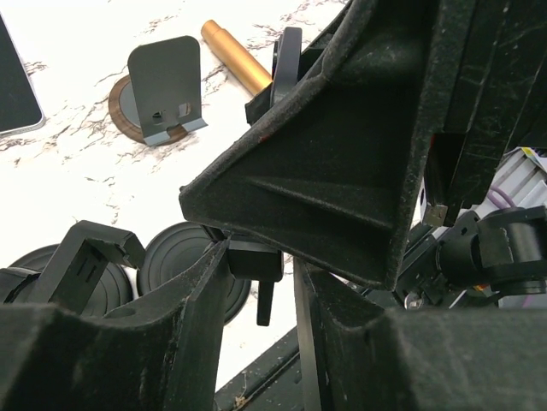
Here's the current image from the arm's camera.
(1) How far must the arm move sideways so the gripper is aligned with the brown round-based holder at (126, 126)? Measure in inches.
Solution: 6.0 in to the left.
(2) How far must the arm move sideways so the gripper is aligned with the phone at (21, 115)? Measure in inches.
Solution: 9.5 in to the left.
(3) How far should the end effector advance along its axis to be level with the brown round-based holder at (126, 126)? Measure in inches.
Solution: Approx. 8.5 in.
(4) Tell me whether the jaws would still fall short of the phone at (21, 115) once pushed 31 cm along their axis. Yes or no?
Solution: No.
